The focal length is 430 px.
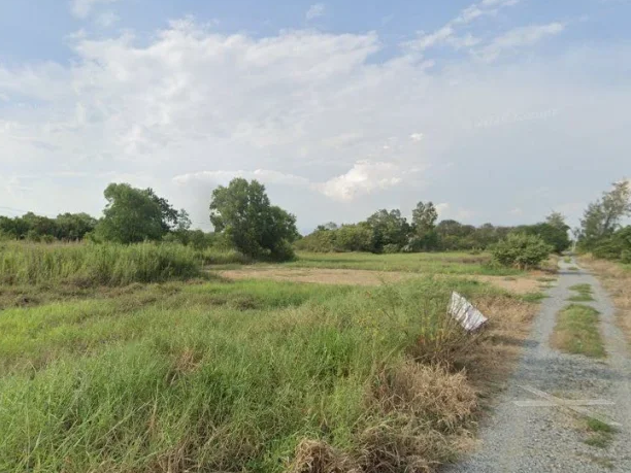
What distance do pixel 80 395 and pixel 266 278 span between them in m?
16.0

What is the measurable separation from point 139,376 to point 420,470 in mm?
2045

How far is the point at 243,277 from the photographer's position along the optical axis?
17797 millimetres

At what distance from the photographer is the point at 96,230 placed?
33645 mm

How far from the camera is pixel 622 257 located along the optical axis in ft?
113

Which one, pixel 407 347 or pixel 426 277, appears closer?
pixel 407 347

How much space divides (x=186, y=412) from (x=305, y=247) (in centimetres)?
6075

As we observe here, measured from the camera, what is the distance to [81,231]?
2000 inches

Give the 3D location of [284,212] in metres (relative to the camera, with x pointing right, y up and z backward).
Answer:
(-3.13, 2.24, -41.31)

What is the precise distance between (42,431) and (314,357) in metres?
2.42

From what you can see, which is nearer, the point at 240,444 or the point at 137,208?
the point at 240,444

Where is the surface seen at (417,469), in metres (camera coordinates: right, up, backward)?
(0.70, -1.62, -2.94)

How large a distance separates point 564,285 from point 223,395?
61.6 ft

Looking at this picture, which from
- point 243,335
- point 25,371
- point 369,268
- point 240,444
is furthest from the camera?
point 369,268

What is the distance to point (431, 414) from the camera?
3.72 metres

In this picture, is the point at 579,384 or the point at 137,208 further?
the point at 137,208

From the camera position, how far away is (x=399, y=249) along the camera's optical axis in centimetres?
6428

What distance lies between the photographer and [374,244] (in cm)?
6382

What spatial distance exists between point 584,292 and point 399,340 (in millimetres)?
13573

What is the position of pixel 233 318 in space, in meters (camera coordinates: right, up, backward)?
(-1.27, -1.28, -6.45)

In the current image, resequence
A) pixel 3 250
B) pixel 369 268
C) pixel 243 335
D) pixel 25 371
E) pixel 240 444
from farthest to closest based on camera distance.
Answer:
1. pixel 369 268
2. pixel 3 250
3. pixel 243 335
4. pixel 25 371
5. pixel 240 444

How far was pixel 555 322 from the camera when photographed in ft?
31.1

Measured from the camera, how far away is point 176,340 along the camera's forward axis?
4007 millimetres
